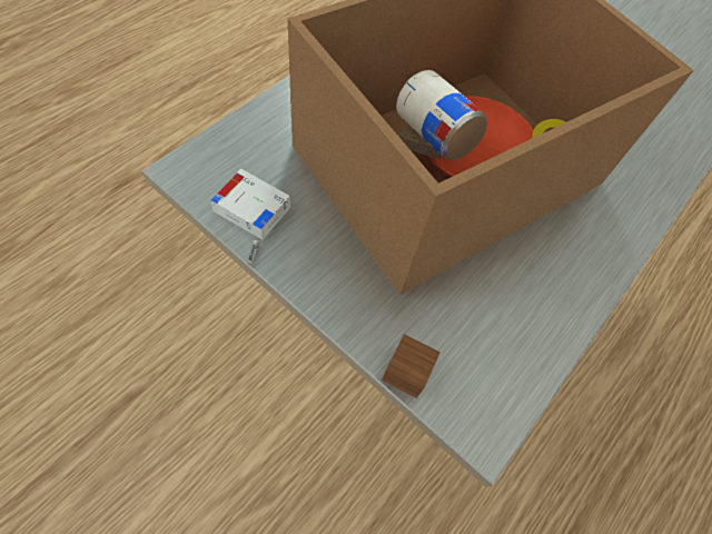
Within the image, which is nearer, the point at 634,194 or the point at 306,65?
the point at 306,65

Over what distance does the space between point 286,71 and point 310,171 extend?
4.402 ft

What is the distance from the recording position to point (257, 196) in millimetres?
703

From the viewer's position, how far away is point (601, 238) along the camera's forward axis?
75.3 centimetres

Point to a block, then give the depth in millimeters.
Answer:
[411, 366], 581 millimeters

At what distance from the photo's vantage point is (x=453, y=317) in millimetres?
669

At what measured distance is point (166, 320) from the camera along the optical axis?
1.41 m

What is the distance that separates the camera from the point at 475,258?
2.353 ft

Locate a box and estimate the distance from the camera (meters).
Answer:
[250, 204], 0.695 meters

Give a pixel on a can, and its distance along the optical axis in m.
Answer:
(441, 115), 0.636 m

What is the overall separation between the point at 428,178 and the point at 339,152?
18.1 cm

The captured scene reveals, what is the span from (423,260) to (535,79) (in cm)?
41.3

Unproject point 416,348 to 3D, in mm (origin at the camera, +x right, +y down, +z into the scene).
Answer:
(71, 96, 592)

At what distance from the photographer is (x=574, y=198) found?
0.79 metres

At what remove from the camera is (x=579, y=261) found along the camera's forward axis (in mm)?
729

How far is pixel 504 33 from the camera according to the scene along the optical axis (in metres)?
0.83

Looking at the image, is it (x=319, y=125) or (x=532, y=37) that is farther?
(x=532, y=37)

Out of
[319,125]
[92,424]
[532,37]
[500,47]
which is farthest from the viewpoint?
[92,424]

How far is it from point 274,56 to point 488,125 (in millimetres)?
1410

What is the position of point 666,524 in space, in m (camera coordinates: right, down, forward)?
(0.782, 0.648, 1.263)
